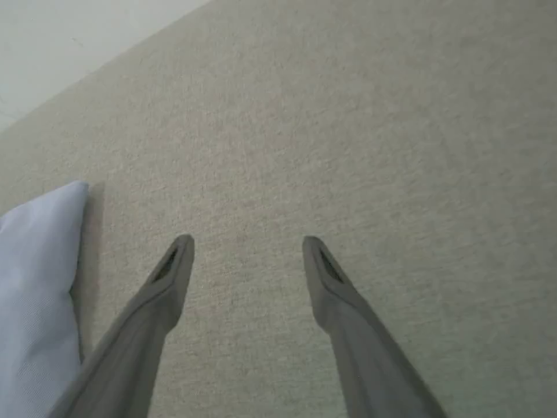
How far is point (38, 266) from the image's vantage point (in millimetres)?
172

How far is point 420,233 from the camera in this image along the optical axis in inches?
5.62

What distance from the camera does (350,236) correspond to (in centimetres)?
15.1

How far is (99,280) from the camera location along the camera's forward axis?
187 mm

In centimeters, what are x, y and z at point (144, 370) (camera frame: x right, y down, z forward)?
(-3.0, 3.7, 6.2)

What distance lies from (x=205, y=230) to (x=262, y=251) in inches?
1.61

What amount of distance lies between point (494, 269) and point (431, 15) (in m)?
0.17

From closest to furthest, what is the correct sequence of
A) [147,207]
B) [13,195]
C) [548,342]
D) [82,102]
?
[548,342], [147,207], [13,195], [82,102]

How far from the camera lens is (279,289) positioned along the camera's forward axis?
152 millimetres

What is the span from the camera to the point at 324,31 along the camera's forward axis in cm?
21.9

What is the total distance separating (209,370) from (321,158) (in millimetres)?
132

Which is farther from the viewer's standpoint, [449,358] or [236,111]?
[236,111]

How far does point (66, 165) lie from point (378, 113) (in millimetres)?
274

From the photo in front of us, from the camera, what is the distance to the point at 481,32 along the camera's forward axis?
17.9cm

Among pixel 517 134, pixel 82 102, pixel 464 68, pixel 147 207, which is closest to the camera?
pixel 517 134

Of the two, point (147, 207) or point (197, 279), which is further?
point (147, 207)

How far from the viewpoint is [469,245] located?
135 mm

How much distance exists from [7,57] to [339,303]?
2.215ft

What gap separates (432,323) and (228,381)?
10.1cm

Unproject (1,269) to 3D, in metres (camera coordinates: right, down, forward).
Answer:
(-0.192, 0.042, 0.175)

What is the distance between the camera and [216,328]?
0.507ft

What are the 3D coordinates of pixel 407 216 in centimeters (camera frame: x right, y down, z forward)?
(6.2, 0.4, 14.7)

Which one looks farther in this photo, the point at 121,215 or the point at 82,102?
the point at 82,102
